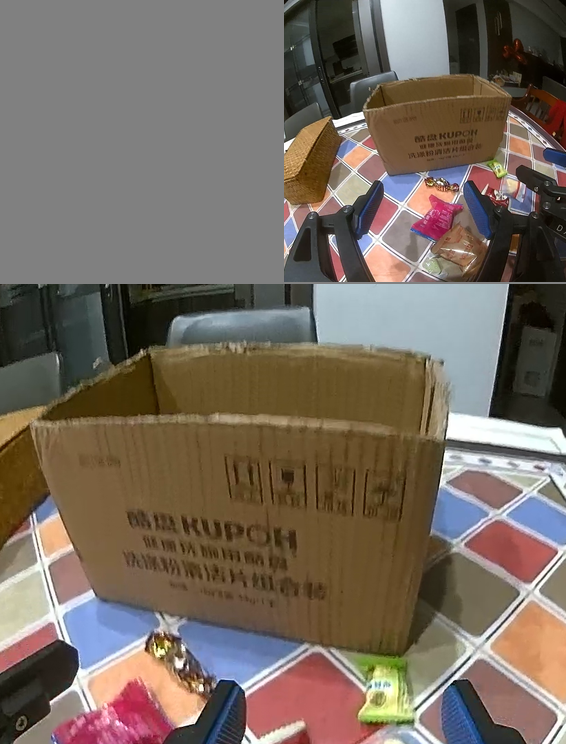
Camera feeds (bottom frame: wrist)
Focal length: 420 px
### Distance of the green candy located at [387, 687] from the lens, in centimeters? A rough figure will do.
22 centimeters from the camera.

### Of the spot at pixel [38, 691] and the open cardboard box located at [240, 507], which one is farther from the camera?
The open cardboard box located at [240, 507] is further.

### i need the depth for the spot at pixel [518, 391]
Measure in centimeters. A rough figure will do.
Around 300 centimeters.

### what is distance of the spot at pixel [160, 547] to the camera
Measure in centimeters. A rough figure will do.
I'd estimate 24 centimeters.

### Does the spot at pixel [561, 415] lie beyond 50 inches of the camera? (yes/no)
yes

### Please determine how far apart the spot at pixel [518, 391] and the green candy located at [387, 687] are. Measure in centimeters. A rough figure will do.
Around 352 centimeters, point to point.

